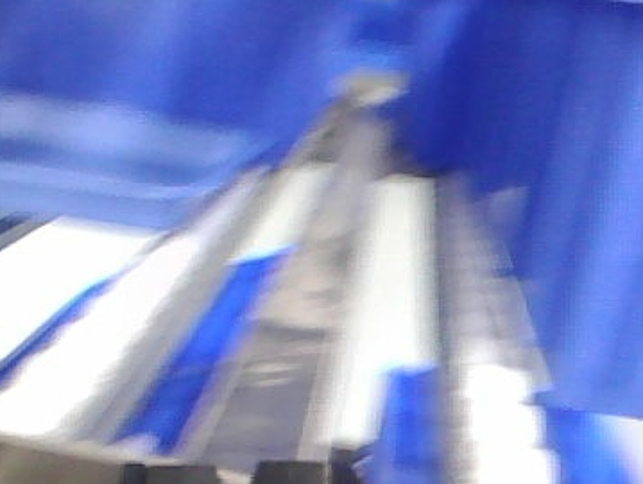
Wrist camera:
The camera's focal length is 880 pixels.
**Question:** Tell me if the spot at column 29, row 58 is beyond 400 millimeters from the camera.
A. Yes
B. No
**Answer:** A

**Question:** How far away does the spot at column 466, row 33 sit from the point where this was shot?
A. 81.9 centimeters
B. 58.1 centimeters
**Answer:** A

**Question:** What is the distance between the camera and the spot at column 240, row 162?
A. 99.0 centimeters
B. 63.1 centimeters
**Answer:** B

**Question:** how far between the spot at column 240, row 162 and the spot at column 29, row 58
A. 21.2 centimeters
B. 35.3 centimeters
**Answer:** A

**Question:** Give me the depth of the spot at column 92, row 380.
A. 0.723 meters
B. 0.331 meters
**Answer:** B

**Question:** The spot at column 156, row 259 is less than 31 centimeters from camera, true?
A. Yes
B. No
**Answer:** B

